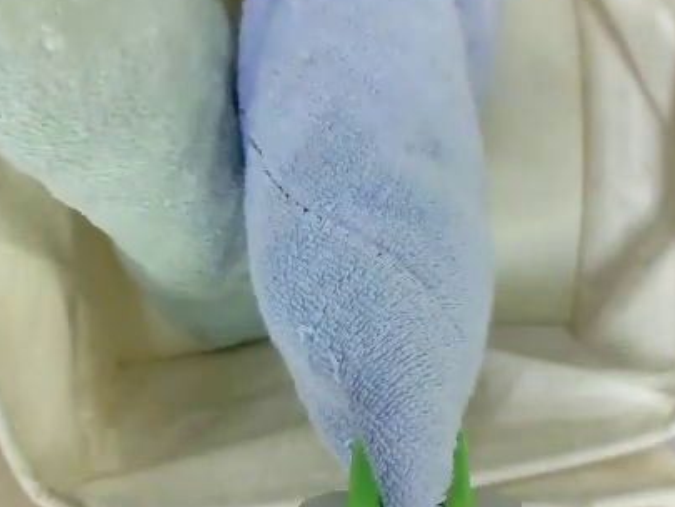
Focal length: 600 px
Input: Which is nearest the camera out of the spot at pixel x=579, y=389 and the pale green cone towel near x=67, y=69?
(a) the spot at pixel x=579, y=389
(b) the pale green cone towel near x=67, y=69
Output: b
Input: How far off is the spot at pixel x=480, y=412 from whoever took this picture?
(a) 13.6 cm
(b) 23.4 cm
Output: b
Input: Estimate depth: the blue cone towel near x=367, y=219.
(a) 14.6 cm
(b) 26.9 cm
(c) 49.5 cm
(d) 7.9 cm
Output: a
